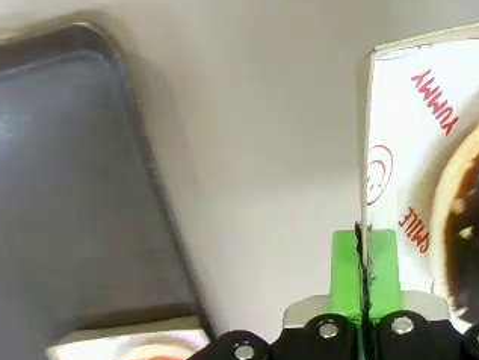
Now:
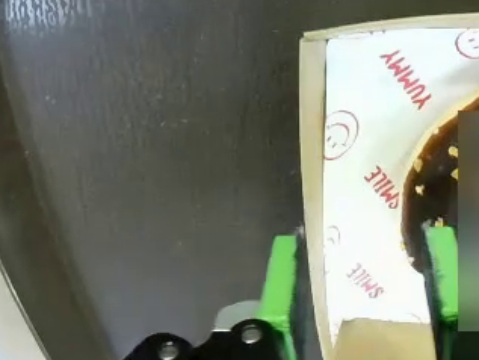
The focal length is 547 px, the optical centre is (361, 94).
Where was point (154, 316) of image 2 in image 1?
out of view
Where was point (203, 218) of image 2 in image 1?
out of view
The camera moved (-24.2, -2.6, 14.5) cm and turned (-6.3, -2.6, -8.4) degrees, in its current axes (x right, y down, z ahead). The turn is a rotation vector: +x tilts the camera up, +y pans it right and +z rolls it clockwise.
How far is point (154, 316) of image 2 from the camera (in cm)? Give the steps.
In image 1: out of view, so can't triangulate
Estimated depth ≈ 23.3 cm
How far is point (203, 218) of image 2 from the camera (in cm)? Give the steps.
In image 1: out of view, so can't triangulate
Estimated depth ≈ 21.3 cm
